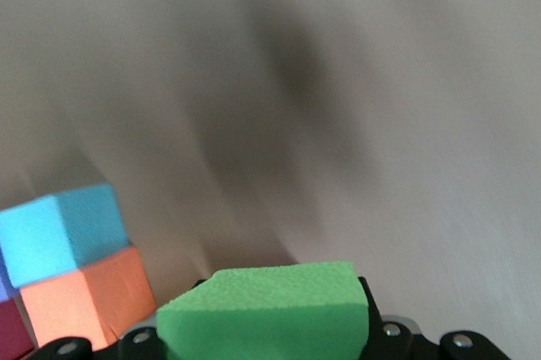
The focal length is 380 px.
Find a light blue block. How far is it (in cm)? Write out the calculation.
Pixel: (55, 234)
Endpoints: (49, 195), (72, 270)
Size in the image = sqrt((72 - 49)^2 + (270 - 195)^2) = 78 px
True size: about 5.8 cm
Depth = focal length * true size / size in the image = 380 * 5.8 / 78 = 28.3 cm
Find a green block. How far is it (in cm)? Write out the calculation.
Pixel: (280, 327)
Endpoints: (157, 325), (367, 325)
Size in the image = 367 - 157 = 210 px
True size: about 5.9 cm
Depth = focal length * true size / size in the image = 380 * 5.9 / 210 = 10.7 cm
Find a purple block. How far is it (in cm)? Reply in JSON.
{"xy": [12, 343], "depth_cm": 34.5}
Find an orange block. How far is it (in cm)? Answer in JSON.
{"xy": [94, 302], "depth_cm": 27.3}
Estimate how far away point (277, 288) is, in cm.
12.4
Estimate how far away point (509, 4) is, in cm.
26.1
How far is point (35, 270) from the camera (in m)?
0.281
